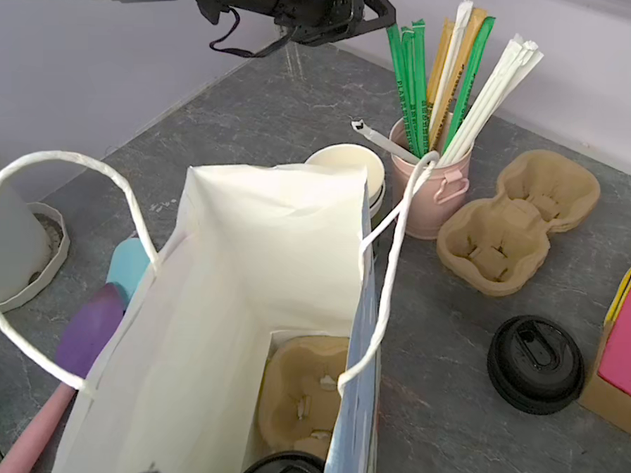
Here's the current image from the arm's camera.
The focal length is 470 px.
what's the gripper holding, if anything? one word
Nothing
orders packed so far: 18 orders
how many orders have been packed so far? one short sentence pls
18 orders have been packed so far.
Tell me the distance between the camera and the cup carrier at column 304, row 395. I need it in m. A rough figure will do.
0.47
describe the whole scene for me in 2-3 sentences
An open paper bag with white rope handles stands on a dark grey counter, with a brown molded carrier and a black lid visible inside. Around it are a pink bucket of wrapped straws, pale cups, another molded carrier and a black lid. A purple and pink utensil lies to the left, and a black gripper part shows at the top edge.
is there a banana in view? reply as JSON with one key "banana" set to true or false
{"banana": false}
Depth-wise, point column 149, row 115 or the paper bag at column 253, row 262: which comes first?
paper bag at column 253, row 262
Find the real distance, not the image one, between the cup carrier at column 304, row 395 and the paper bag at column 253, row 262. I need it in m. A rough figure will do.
0.17
